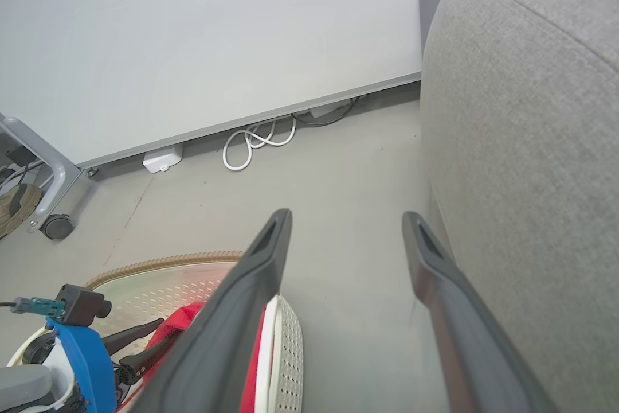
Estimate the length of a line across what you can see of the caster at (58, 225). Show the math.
Physical span ≈ 6.5 cm
Edges: (47, 237), (68, 216)
Span in the image = √((68 − 47)² + (237 − 216)²) = 30 px
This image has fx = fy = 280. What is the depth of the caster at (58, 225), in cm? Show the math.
Distance from the camera = focal length × physical span ÷ span in the image = 280 × 6.5 ÷ 30 = 60.7 cm
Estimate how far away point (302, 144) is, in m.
0.668
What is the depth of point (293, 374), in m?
0.283
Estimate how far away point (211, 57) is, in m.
0.543
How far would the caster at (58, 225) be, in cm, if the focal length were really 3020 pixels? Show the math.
Distance from the camera = focal length × physical span ÷ span in the image = 3020 × 6.5 ÷ 30 = 654.3 cm
